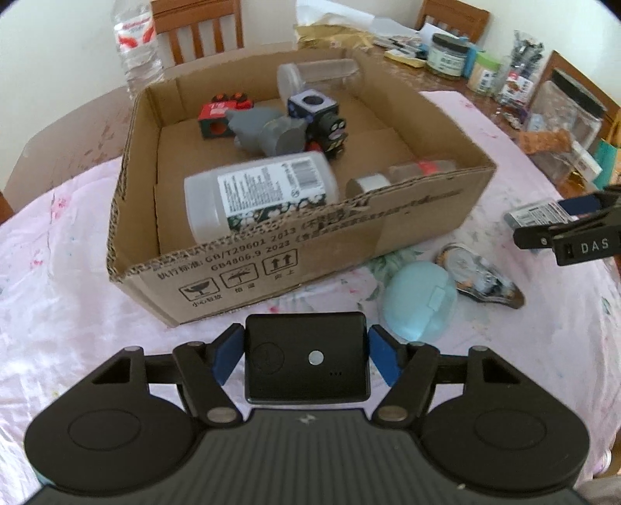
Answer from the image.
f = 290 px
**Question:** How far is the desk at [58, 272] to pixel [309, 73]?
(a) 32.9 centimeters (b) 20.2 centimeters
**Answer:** (a) 32.9 centimeters

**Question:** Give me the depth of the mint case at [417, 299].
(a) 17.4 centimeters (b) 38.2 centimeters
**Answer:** (a) 17.4 centimeters

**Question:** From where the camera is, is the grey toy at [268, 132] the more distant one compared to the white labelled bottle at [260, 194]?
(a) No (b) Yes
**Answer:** (b) Yes

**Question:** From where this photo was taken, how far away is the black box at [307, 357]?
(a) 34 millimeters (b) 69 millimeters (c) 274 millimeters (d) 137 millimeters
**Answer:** (d) 137 millimeters

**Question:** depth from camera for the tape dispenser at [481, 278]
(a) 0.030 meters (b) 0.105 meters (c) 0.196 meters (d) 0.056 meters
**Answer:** (c) 0.196 meters

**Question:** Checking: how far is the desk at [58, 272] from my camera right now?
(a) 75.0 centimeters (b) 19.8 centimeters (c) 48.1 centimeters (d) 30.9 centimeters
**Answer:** (b) 19.8 centimeters

